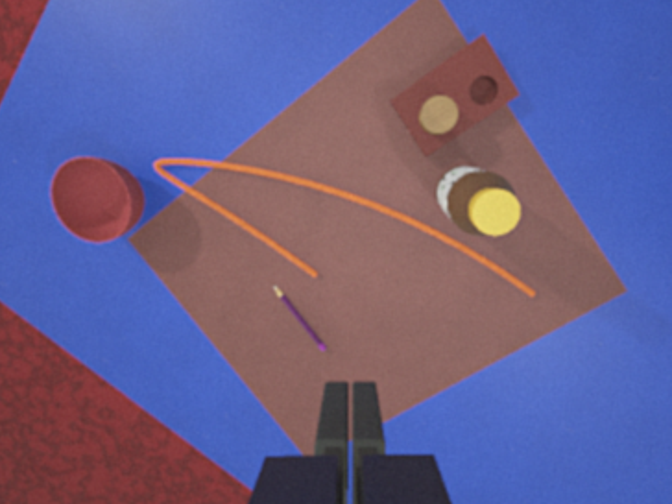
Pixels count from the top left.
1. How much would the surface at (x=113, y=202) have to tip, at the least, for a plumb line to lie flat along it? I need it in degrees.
88°.
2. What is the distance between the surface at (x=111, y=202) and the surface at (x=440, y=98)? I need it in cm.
36.9 centimetres.
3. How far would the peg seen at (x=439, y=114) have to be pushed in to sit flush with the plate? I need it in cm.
2.3 centimetres.
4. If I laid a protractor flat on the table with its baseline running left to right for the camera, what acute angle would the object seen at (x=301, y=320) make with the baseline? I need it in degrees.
52°.
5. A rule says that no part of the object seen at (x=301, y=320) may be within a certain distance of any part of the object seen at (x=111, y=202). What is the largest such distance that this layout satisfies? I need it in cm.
15.8 centimetres.
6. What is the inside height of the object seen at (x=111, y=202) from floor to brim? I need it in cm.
4.0 centimetres.
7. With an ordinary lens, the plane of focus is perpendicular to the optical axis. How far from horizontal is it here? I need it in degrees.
19°.
